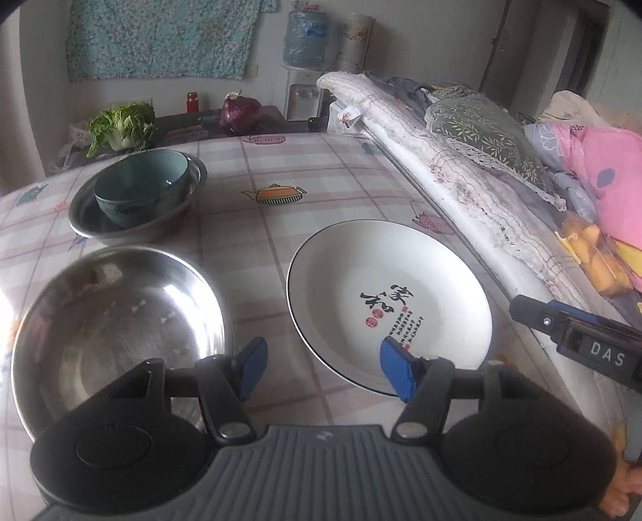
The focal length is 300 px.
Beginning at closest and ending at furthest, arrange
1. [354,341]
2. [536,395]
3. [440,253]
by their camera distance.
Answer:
[536,395] < [354,341] < [440,253]

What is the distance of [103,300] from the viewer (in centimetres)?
21.0

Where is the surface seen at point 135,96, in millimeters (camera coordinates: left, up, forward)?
(1227, 1150, 1403)

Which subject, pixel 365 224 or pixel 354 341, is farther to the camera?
pixel 365 224

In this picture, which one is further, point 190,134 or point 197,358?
point 190,134

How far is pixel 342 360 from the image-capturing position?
20.9cm

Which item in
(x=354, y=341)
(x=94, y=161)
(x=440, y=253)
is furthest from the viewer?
(x=94, y=161)

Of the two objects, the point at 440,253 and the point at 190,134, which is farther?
the point at 190,134

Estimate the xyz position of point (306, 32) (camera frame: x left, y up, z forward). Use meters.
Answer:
(0.100, 1.402, 1.326)

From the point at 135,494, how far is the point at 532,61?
355.5 centimetres

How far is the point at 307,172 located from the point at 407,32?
2.028 m

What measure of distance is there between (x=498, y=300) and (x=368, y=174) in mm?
259

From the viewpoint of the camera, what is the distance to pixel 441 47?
5.440 ft

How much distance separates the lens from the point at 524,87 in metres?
2.114

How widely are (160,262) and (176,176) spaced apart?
0.427 feet

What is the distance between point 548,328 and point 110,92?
2248 millimetres

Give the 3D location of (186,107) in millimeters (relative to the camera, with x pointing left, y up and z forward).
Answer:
(919, 1113, 1631)

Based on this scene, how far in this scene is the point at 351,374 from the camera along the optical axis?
19.3cm

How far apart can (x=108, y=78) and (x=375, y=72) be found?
182.8cm

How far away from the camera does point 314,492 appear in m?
0.043

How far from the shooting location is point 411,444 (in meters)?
0.055

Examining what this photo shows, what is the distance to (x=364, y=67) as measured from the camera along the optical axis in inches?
68.17

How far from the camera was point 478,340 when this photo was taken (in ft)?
0.742
